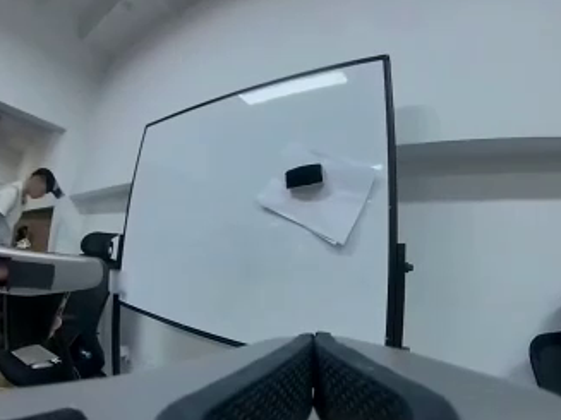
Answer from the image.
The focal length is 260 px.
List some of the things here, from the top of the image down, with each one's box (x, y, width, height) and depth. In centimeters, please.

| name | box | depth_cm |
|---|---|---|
| whiteboard | [118, 57, 277, 288] | 81.5 |
| white paper sheet | [257, 144, 120, 103] | 67.0 |
| black whiteboard eraser | [285, 163, 39, 27] | 68.6 |

